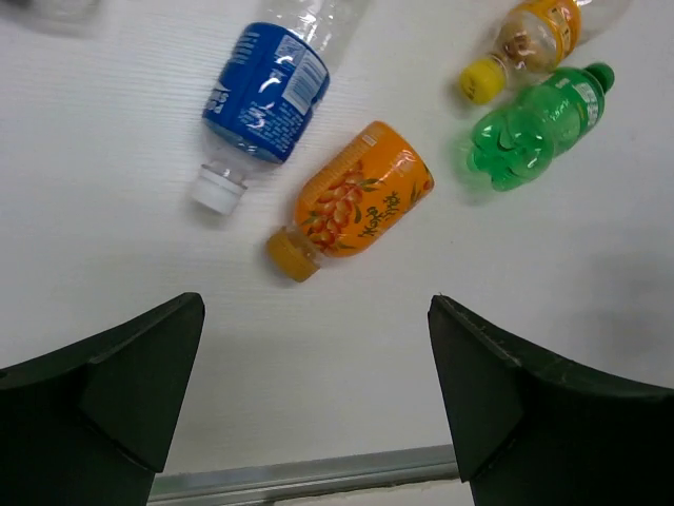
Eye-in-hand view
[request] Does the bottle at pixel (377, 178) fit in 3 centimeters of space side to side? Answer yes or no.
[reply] No.
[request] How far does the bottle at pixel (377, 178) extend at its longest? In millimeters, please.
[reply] 114
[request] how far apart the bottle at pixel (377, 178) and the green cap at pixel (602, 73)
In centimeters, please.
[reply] 25.7
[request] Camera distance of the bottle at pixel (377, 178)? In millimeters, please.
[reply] 257
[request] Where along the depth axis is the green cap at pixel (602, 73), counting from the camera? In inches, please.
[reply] 14.0
